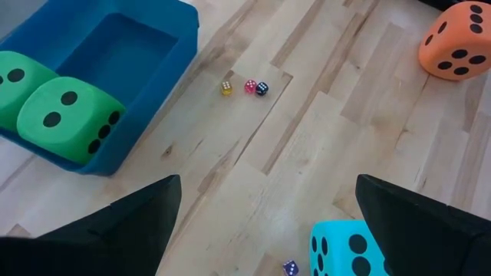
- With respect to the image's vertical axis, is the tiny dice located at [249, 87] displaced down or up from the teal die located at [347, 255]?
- up
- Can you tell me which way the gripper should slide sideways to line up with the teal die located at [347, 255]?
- right
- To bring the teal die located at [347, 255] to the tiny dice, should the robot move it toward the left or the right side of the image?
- left
